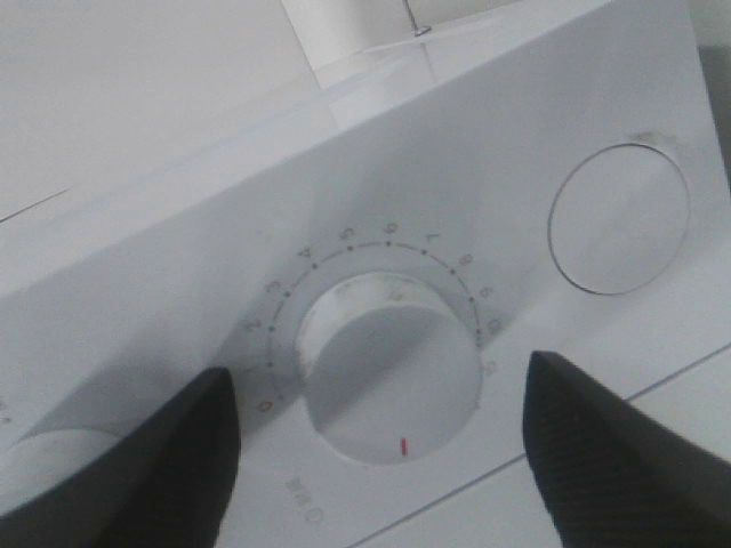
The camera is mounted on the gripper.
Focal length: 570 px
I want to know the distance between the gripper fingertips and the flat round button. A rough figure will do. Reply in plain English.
Distance from the fingertips to the flat round button: 7cm.
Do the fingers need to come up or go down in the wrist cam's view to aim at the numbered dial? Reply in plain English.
In the gripper's camera frame, the direction toward the numbered dial is up.
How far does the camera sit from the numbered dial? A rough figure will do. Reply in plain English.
The distance between the lens and the numbered dial is 11cm.
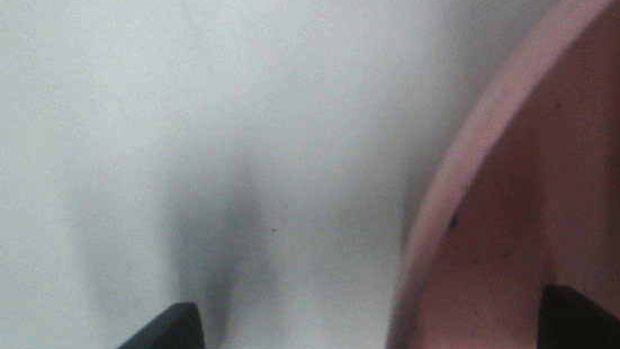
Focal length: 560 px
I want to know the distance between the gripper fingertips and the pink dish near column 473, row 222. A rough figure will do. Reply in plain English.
Distance from the fingertips to the pink dish near column 473, row 222: 3cm.
